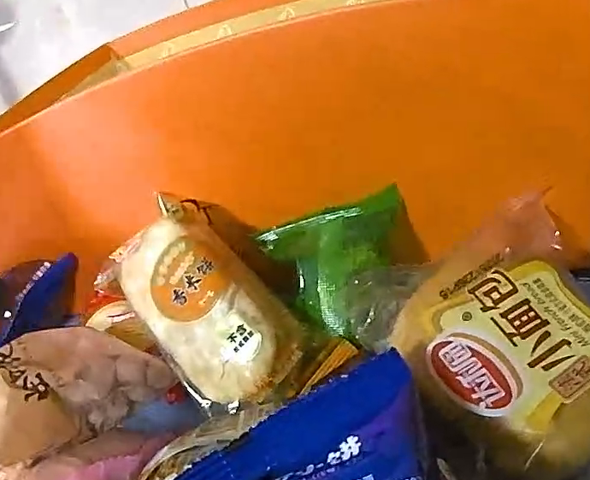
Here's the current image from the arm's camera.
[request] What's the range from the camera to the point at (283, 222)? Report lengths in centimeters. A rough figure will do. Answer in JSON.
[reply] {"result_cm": 21}
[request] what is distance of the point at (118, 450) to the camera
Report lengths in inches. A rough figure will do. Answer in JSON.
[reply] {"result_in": 6}
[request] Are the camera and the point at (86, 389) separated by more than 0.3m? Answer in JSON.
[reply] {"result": false}
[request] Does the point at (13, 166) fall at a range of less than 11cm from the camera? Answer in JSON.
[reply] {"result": false}
